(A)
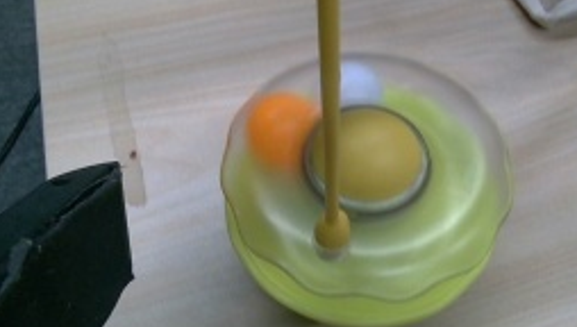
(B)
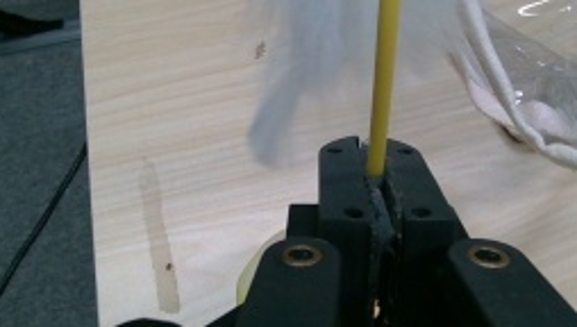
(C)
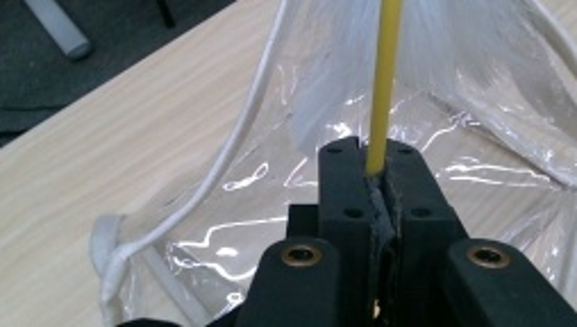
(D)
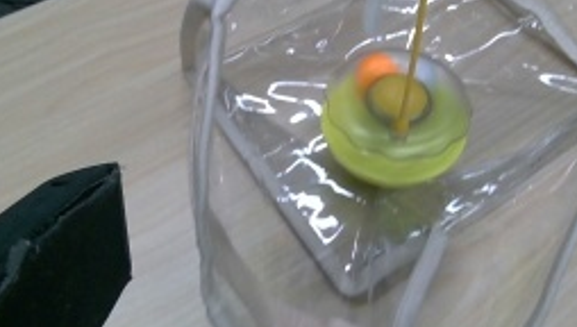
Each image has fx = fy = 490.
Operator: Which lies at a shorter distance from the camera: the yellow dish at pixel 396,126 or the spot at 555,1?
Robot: The yellow dish at pixel 396,126
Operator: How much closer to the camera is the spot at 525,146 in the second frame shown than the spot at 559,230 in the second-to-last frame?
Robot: 1.7 inches
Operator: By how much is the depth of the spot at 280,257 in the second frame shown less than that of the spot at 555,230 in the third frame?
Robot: 9.6 inches
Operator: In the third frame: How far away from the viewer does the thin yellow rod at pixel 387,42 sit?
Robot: 3.5 inches
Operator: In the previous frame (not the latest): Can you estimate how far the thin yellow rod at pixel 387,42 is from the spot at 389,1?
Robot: 0.3 inches
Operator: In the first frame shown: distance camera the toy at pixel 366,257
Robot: 5.1 inches
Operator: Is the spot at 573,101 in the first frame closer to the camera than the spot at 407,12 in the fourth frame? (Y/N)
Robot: Y
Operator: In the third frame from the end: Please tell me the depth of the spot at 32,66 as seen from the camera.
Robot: 48.1 inches
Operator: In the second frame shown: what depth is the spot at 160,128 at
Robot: 11.6 inches
